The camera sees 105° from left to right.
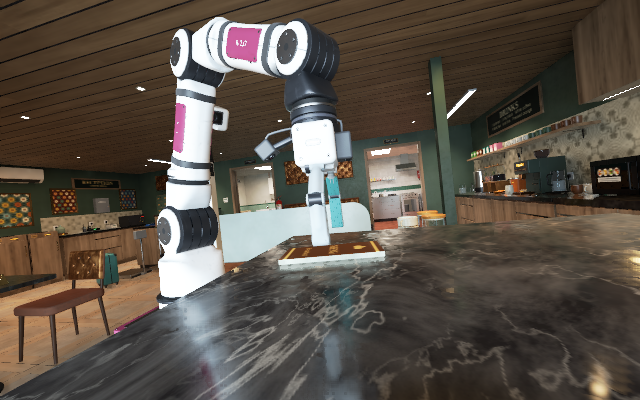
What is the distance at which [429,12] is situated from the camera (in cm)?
175.9

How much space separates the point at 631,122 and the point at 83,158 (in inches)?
303.28

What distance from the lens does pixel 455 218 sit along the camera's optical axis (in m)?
2.392

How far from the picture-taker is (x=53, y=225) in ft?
17.139

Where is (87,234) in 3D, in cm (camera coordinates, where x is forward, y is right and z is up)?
(535.1, -506.5, -75.2)

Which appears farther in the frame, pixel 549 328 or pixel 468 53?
pixel 468 53

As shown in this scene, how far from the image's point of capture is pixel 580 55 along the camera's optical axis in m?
2.071

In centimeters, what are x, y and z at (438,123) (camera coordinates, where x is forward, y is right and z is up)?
(239.6, 115.6, 74.6)

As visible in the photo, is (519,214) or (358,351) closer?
(358,351)

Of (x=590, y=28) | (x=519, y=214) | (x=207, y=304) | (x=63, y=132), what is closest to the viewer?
(x=207, y=304)

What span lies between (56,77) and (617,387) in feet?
10.679

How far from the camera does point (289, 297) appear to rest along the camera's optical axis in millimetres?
261

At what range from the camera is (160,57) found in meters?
1.946

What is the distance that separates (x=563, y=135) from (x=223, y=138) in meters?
4.791

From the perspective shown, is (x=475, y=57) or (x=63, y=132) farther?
(x=63, y=132)

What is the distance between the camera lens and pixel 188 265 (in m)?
0.570

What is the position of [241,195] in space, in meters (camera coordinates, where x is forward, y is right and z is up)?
(10.220, -3.266, 0.187)

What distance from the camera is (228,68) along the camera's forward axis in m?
0.498

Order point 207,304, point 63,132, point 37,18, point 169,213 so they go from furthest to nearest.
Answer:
point 63,132 → point 37,18 → point 169,213 → point 207,304

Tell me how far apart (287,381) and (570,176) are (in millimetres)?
3796

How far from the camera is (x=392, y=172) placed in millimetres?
9186

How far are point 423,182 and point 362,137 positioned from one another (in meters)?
1.696

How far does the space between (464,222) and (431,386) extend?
518.5 cm
